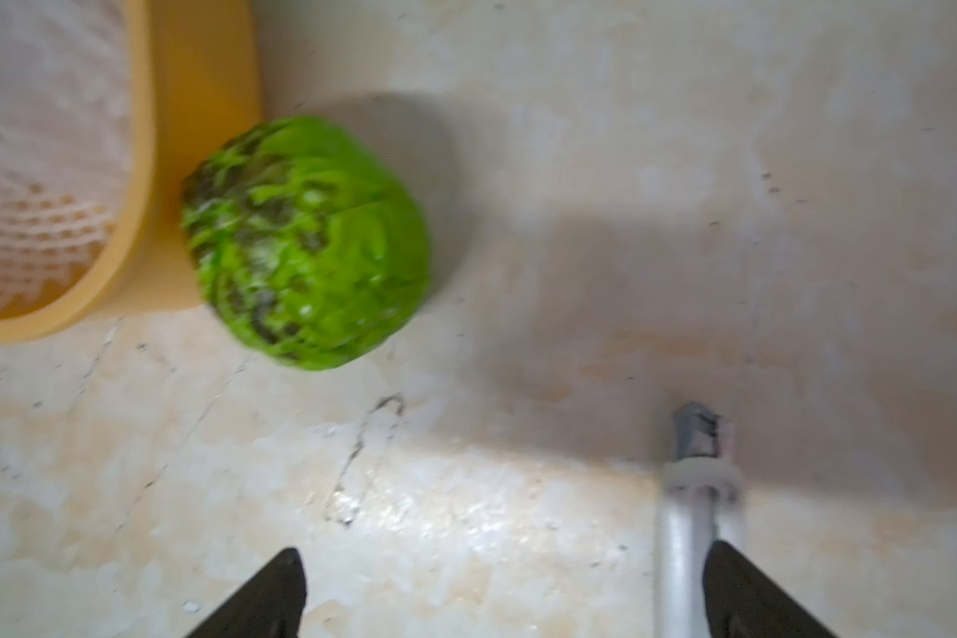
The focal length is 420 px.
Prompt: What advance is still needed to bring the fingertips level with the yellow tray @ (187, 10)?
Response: Roughly 3.4 in.

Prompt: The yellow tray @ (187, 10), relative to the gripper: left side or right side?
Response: Hmm, left.

